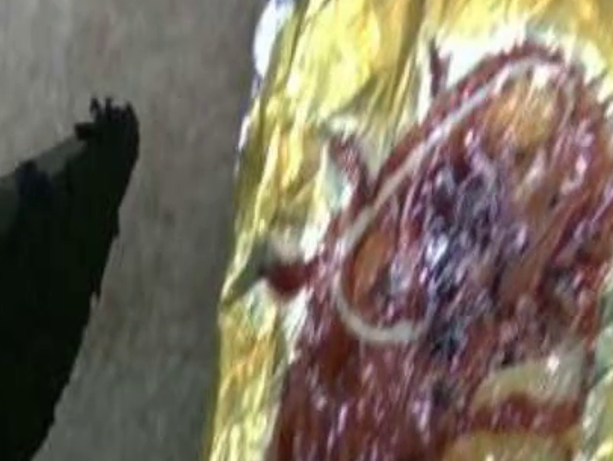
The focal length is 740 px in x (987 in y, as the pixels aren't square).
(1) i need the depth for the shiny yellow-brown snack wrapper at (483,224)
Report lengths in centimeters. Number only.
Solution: 11.5
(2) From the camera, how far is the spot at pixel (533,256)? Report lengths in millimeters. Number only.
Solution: 112
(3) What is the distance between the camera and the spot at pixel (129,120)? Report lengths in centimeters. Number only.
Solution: 12.0
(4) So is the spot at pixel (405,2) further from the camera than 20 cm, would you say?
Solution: No.
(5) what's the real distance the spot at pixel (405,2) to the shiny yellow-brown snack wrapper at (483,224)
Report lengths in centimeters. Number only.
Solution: 3.1
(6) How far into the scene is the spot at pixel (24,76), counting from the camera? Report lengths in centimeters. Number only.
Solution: 13.5
